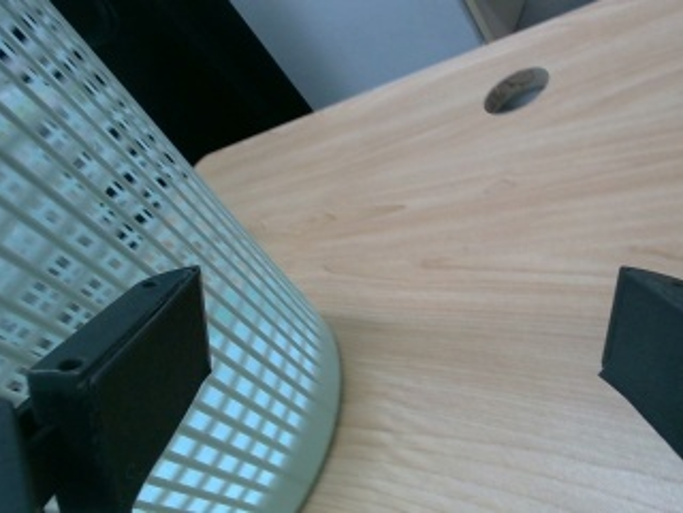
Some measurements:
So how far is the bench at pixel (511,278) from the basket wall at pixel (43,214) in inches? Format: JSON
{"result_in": 8.1}
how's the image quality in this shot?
a bit soft and low-res
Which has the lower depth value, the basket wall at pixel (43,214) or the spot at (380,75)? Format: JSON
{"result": "basket wall at pixel (43,214)"}
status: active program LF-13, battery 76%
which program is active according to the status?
the active program is LF-13.
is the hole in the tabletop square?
no, the hole in the tabletop is round.
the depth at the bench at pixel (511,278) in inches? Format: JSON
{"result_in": 9.4}
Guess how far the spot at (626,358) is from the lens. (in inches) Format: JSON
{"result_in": 3.5}
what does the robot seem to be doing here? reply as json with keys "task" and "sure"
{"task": "possibly reaching to grip the side of a basket", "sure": false}
